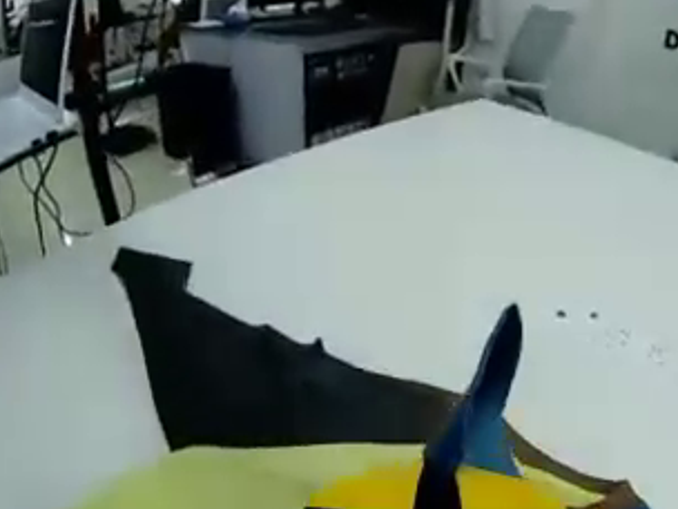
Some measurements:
Query: What depth would a depth sensor at the camera report for the surface at (522,402)?
Result: Along the camera's viewing axis, the surface at (522,402) is 32 centimetres out.
Query: Guess how far the surface at (632,289) is from the lens.
Result: The z-distance from the camera to the surface at (632,289) is 43 centimetres.
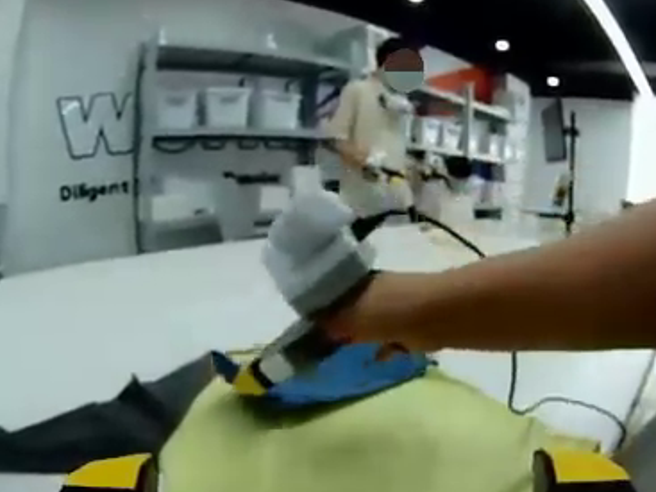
Query: What depth would a depth sensor at the camera report for the surface at (56,464)?
Result: Along the camera's viewing axis, the surface at (56,464) is 24 centimetres out.
Query: Guess how far the surface at (365,152) is from the lens.
Result: The z-distance from the camera to the surface at (365,152) is 170 centimetres.
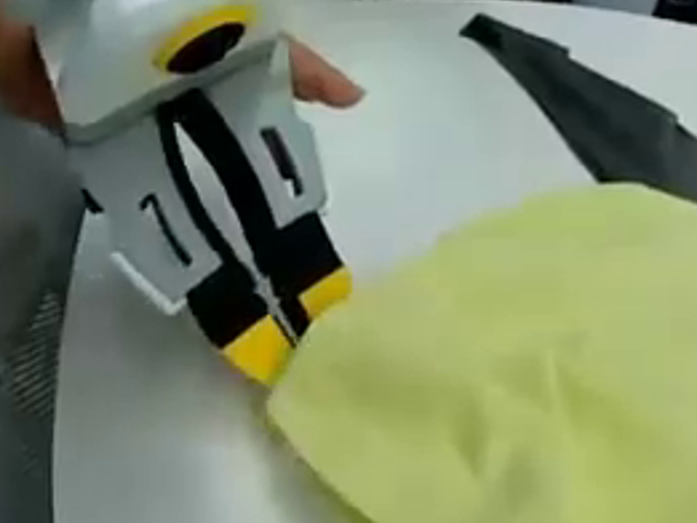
Query: What depth would a depth sensor at the camera report for the surface at (335,44)?
Result: Along the camera's viewing axis, the surface at (335,44) is 47 centimetres out.
Query: Guess how far the surface at (631,396) is from the lens.
Result: The z-distance from the camera to the surface at (631,396) is 18 centimetres.
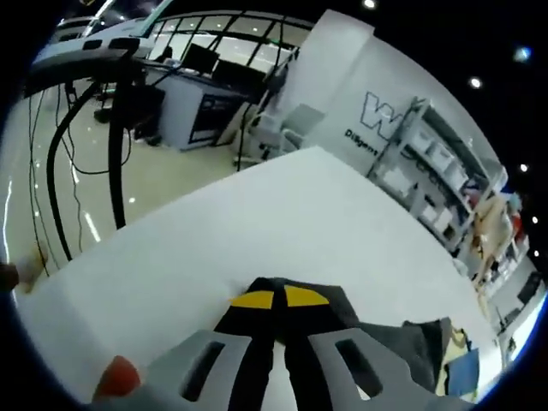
Query: What depth would a depth sensor at the camera report for the surface at (219,92)?
Result: Along the camera's viewing axis, the surface at (219,92) is 146 centimetres out.
Query: Guess how far the surface at (348,90) is from the lens.
Result: The z-distance from the camera to the surface at (348,90) is 194 centimetres.
